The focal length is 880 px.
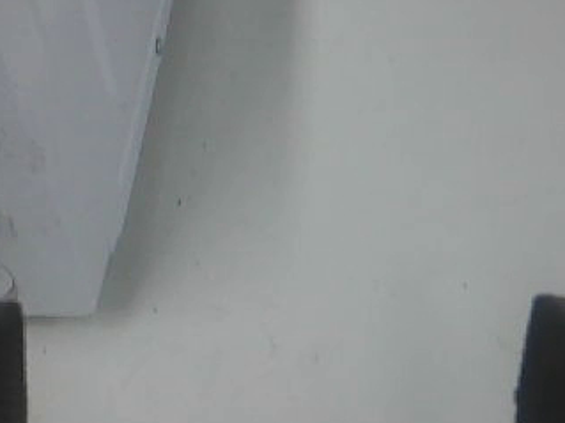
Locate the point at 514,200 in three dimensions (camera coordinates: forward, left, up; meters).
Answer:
(0.426, -0.111, 0.005)

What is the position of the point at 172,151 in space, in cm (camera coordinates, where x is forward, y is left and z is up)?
(45.5, 5.7, 3.1)

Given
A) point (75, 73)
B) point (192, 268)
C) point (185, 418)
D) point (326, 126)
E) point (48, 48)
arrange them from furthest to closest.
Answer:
point (326, 126) > point (192, 268) > point (185, 418) > point (75, 73) > point (48, 48)

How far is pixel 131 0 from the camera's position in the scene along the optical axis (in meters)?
0.41

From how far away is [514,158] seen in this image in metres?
0.44

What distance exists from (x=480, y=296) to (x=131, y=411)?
157 mm

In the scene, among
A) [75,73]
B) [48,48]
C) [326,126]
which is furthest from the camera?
[326,126]

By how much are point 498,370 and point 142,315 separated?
15.4 centimetres

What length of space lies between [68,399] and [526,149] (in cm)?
24.7

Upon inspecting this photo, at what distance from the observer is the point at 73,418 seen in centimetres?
37.0

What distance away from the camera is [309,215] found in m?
0.43

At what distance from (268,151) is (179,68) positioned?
0.266 ft

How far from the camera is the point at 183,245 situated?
41.9 cm

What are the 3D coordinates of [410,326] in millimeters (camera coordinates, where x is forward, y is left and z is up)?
(389, -55, -49)

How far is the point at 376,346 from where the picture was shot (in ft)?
1.26

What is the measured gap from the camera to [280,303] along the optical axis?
0.40m

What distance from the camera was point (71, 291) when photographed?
36.3cm

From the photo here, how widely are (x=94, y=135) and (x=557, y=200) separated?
0.720 ft

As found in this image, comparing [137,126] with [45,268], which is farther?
[137,126]

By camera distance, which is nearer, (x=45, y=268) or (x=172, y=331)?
(x=45, y=268)

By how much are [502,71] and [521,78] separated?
0.036 ft

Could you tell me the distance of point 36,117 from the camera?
29.1cm

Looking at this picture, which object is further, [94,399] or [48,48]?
[94,399]
